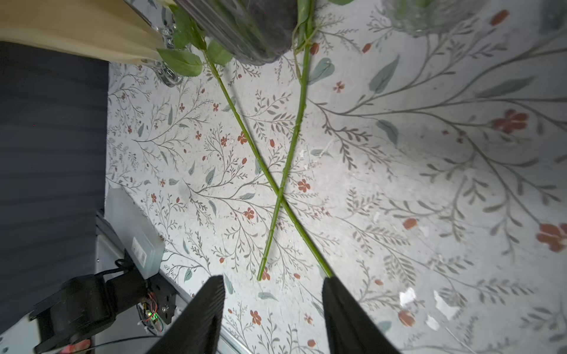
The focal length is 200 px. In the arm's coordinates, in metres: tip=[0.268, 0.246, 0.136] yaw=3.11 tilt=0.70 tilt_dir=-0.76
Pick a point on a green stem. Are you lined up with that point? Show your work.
Green stem: pixel (323, 264)
Going straight down, the gripper lands at: (343, 224)
Offset right in the image ≈ -0.020 m
Offset up in the image ≈ -0.043 m
Image right, in the arm's axes = (cos(yaw), sin(yaw)) = (cos(3.11), sin(3.11)) = (-1.000, 0.032)
Image up, in the arm's axes = (-sin(yaw), cos(yaw)) = (-0.032, -1.000)
Move = offset right × image right + offset up × image up = -0.020 × (-1.000, 0.032) + (-0.043) × (-0.032, -1.000) = (0.021, 0.042) m
Target = tip + move = (0.268, 0.246) + (0.021, 0.042) = (0.289, 0.288) m
Distance to move = √(0.021² + 0.042²) = 0.047 m
Lined up (within 0.02 m)? 0.047 ≥ 0.02, so no
